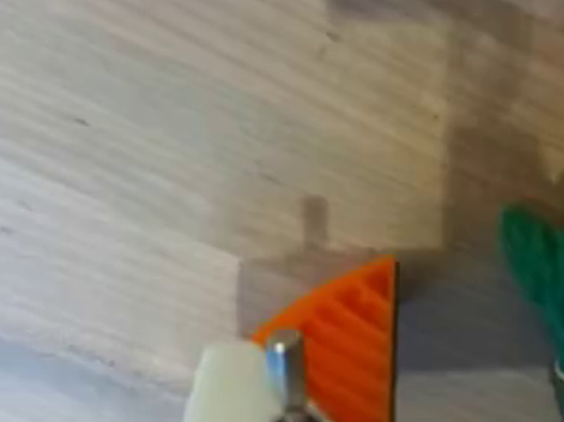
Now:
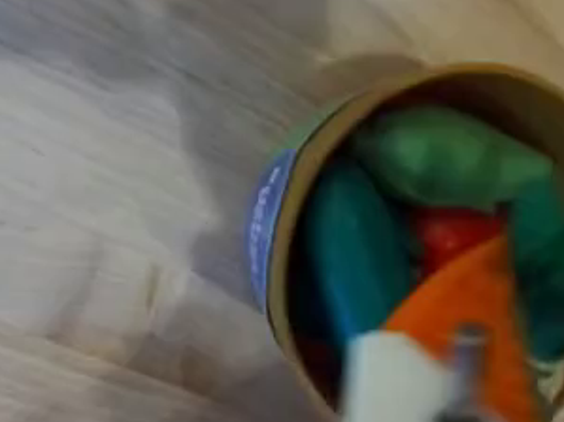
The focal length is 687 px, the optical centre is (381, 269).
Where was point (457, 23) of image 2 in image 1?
out of view
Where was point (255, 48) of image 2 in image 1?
out of view
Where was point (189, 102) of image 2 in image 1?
out of view
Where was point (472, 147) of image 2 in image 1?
out of view
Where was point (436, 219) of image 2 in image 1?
out of view
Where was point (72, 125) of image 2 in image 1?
out of view
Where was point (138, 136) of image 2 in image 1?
out of view
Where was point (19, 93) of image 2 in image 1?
out of view
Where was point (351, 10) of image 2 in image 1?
out of view
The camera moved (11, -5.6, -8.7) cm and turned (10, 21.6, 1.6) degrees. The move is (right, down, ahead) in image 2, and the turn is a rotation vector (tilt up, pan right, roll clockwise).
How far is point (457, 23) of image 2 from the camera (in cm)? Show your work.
In image 1: out of view, so can't triangulate
Estimated depth: about 31.7 cm
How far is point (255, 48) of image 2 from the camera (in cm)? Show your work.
In image 1: out of view, so can't triangulate
Estimated depth: about 28.3 cm
